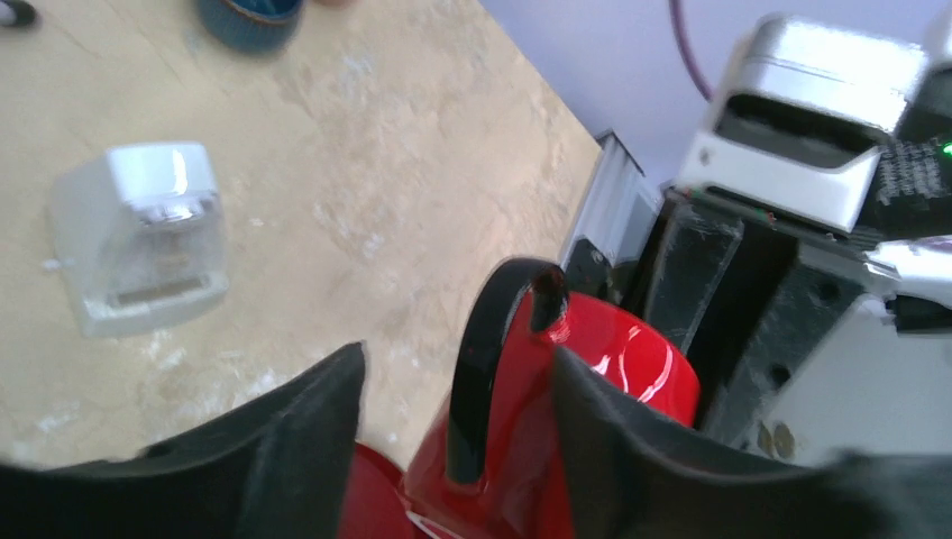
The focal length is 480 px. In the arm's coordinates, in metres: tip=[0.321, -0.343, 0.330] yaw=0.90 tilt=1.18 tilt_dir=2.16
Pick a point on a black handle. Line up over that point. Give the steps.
Black handle: at (467, 414)
Where the gripper would land: (457, 352)
Gap right in the image ≈ -0.004 m
Gap up in the image ≈ -0.018 m
Image right, in the arm's axes = (cos(yaw), sin(yaw)) = (cos(0.90), sin(0.90)) = (0.622, 0.783)
Image up, in the arm's axes = (-sin(yaw), cos(yaw)) = (-0.783, 0.622)
Move = gap right · image right + gap up · image up = -0.004 · (0.622, 0.783) + (-0.018) · (-0.783, 0.622) = (0.012, -0.014) m
New position = tip + move = (0.321, -0.343) + (0.012, -0.014) = (0.333, -0.357) m
Length of the move = √(0.012² + (-0.014)²) = 0.018 m
Lined up before the move (within 0.02 m)? 0.018 < 0.02, so yes
